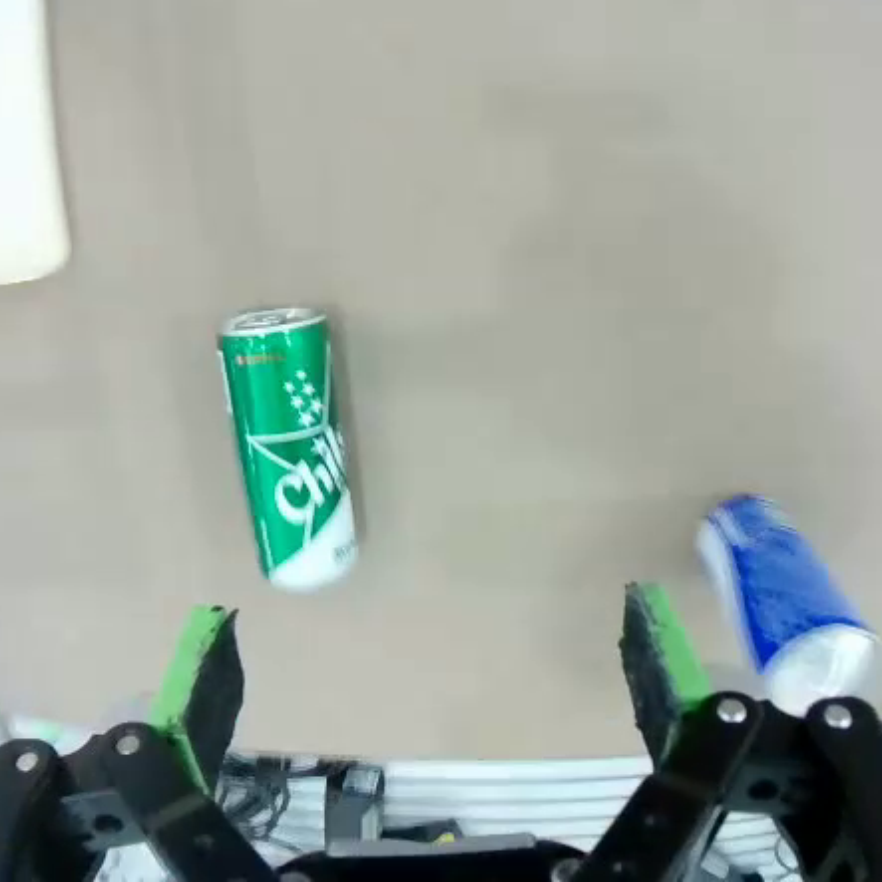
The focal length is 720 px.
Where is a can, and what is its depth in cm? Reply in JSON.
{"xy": [275, 349], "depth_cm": 30.2}
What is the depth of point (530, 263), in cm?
32.5
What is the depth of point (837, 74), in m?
0.285
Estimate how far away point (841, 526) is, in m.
0.358
